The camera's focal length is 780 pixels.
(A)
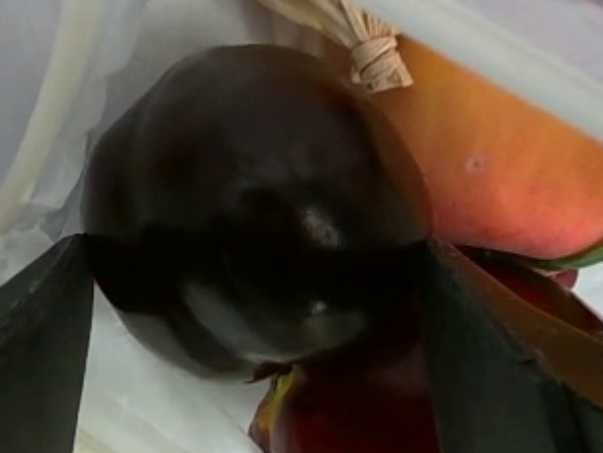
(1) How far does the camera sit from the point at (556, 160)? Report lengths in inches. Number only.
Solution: 6.3
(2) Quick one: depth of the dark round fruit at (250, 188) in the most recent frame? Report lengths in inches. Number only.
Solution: 5.0
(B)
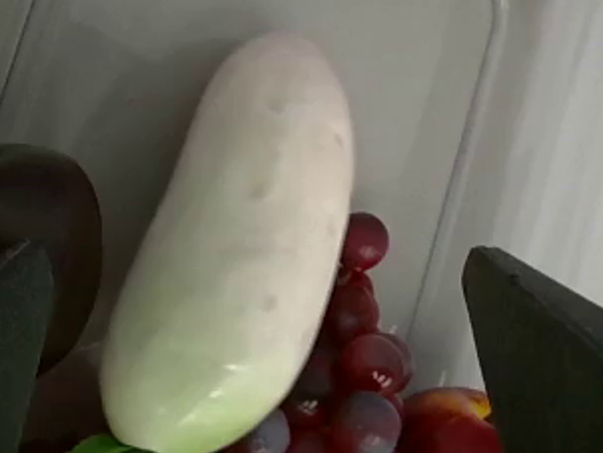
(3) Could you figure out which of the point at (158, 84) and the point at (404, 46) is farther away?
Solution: point at (404, 46)
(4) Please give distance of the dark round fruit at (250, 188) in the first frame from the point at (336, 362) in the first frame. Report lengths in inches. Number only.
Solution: 1.8
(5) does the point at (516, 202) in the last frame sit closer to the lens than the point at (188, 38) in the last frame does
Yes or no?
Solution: no
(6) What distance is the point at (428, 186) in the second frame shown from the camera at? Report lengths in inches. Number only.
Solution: 12.6
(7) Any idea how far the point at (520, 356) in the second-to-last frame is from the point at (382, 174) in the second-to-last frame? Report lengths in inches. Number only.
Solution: 1.9
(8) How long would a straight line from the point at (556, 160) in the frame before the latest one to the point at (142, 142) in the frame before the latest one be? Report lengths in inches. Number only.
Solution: 3.3
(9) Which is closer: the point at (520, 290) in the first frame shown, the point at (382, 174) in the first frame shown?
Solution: point at (382, 174) in the first frame shown
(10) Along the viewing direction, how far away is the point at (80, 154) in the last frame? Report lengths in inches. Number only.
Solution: 9.2
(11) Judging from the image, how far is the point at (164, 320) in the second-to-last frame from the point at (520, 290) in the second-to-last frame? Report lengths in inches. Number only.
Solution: 2.9
